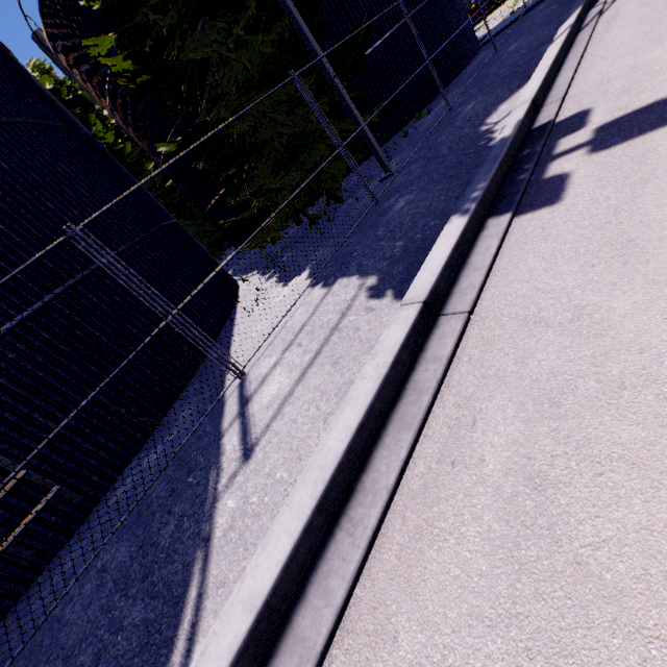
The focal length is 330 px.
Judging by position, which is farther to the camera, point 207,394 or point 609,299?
point 207,394

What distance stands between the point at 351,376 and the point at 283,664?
2660mm

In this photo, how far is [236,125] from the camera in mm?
9711

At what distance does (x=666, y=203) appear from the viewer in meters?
2.72

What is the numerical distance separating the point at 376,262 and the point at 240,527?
4.36 meters

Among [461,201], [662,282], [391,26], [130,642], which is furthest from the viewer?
[391,26]

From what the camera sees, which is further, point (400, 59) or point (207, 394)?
point (400, 59)

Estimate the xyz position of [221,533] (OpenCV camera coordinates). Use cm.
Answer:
(-119, 211, 353)

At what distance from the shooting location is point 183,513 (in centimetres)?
402

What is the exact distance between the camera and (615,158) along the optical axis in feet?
11.7

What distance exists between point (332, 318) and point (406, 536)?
3.57 meters

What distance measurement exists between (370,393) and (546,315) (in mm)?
1573

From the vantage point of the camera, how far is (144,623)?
3.22m

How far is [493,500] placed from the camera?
199 centimetres

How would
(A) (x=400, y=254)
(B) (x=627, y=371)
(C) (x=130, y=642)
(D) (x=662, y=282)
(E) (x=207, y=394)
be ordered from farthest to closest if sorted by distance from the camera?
(E) (x=207, y=394) > (A) (x=400, y=254) > (C) (x=130, y=642) > (D) (x=662, y=282) > (B) (x=627, y=371)

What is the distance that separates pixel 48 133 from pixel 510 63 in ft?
40.9

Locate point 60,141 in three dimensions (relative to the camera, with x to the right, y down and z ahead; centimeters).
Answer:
(-648, -457, 793)

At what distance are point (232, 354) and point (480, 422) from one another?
5.50 metres

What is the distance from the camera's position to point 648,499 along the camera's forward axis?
157cm

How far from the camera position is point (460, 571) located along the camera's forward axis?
1848 millimetres

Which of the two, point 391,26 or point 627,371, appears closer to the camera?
point 627,371

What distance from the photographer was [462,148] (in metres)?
7.57

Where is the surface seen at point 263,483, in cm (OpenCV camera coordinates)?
(-78, 167, 371)
